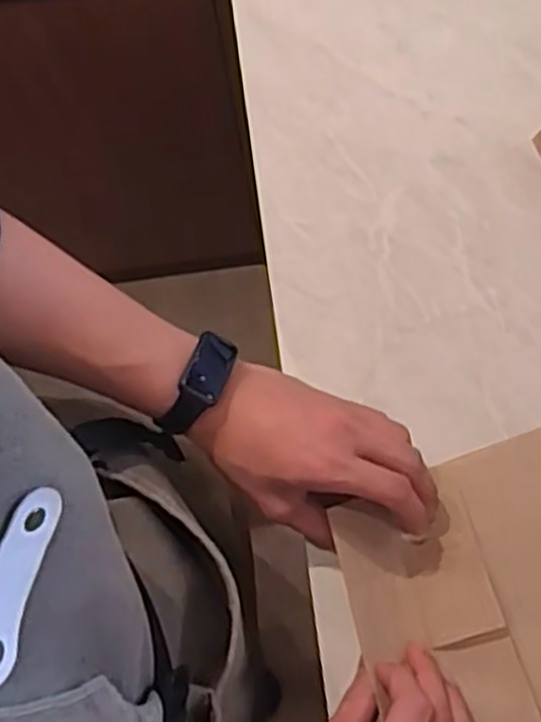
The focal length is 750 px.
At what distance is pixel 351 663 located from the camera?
483 millimetres

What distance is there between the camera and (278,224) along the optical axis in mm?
548

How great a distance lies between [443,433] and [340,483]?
4.28 inches

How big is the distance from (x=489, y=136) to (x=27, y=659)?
0.459 m

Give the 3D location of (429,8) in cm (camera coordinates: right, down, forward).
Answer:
(13.0, -29.0, 57.6)

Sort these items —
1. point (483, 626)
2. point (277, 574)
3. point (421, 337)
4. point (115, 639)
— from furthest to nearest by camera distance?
1. point (277, 574)
2. point (421, 337)
3. point (483, 626)
4. point (115, 639)

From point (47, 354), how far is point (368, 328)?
220 mm

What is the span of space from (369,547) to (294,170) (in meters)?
0.273

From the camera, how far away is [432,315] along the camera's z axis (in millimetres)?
530

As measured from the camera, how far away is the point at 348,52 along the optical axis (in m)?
0.571

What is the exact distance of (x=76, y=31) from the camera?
68.9 centimetres

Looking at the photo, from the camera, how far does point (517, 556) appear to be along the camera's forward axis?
0.494 metres

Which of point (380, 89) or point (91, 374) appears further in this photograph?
point (380, 89)

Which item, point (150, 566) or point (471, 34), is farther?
point (471, 34)

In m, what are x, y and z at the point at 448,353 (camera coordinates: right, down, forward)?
(0.127, -0.006, 0.525)

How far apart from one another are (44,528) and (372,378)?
0.285 meters

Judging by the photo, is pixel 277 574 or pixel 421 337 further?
pixel 277 574

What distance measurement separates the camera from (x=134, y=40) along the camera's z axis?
0.697 meters

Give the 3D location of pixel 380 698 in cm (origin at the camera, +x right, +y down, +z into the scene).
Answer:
(6.6, 19.5, 46.8)

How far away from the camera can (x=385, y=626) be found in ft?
1.602

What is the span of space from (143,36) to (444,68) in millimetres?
300

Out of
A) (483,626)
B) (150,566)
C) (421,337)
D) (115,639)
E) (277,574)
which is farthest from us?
(277,574)

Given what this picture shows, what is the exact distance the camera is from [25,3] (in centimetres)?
66.1
